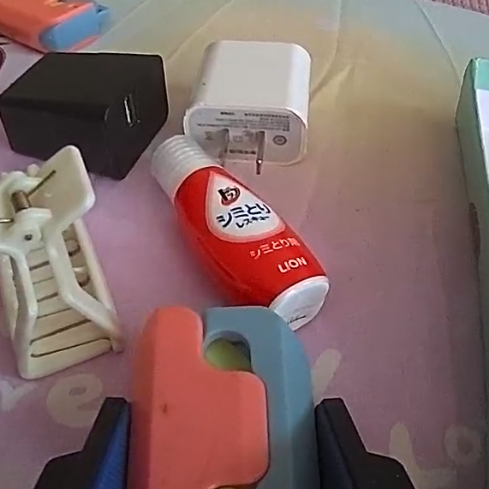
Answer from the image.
Which has less clearance from the photo's top edge, the red bottle seen at (248, 247) or the white charger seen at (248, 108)?
Answer: the white charger
If y increases upward from the bottom of the image, is the y of the white charger minus the y of the red bottle seen at (248, 247) negative or positive?
Answer: positive
